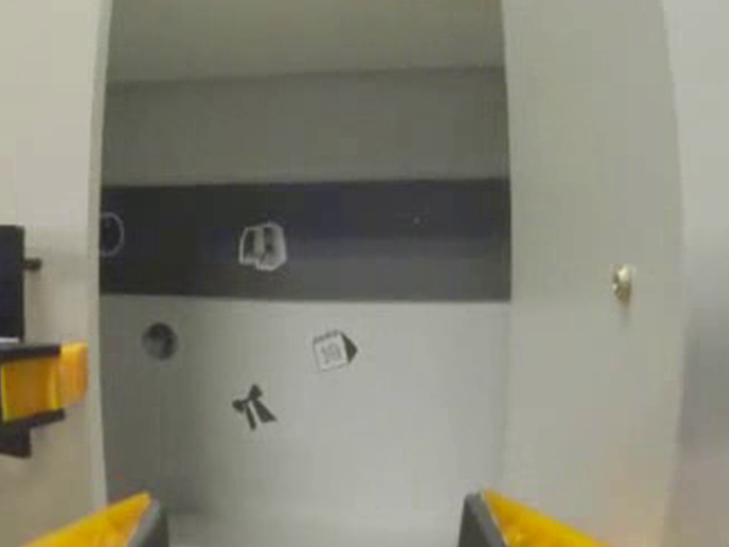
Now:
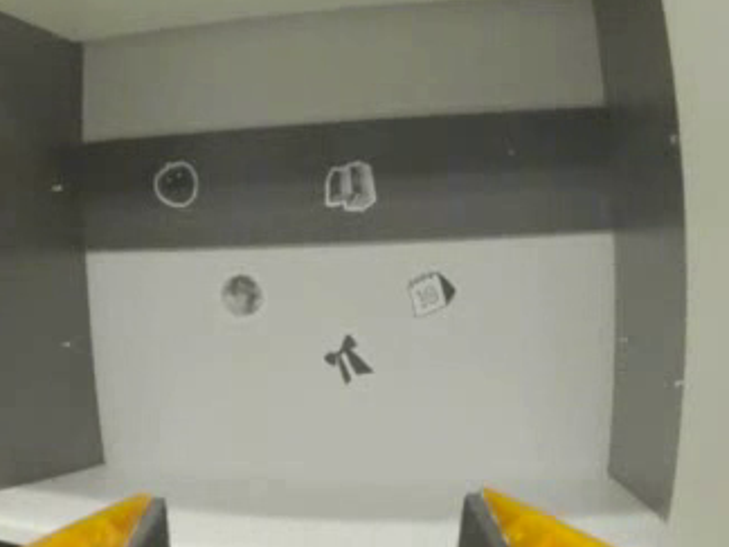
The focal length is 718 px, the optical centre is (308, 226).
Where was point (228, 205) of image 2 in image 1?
[153, 257]
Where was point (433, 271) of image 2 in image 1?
[336, 330]
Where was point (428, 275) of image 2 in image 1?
[332, 334]
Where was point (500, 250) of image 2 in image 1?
[399, 314]
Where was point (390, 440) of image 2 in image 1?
[292, 488]
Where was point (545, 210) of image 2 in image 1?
[448, 274]
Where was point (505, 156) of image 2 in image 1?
[411, 221]
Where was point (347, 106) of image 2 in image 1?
[264, 168]
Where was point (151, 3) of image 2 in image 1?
hidden
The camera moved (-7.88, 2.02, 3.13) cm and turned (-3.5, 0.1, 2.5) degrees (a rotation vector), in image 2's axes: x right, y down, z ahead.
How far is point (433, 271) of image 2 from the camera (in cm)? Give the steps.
Match in image 1: (336, 330)
Lens distortion: too large to triangulate
Estimated depth ≈ 60.2 cm
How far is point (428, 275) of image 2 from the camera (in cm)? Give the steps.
Match in image 1: (332, 334)
Lens distortion: too large to triangulate
Estimated depth ≈ 60.3 cm
